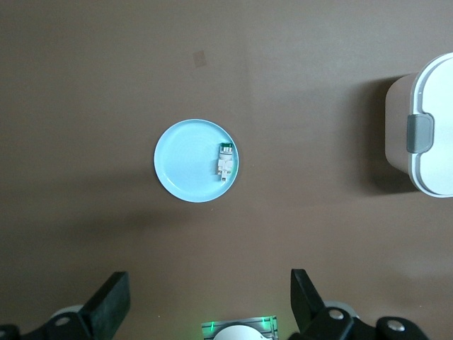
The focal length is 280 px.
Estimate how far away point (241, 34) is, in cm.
55.5
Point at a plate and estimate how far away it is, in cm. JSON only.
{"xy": [186, 154], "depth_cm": 61.0}
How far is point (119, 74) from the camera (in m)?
0.574
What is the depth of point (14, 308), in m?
0.706
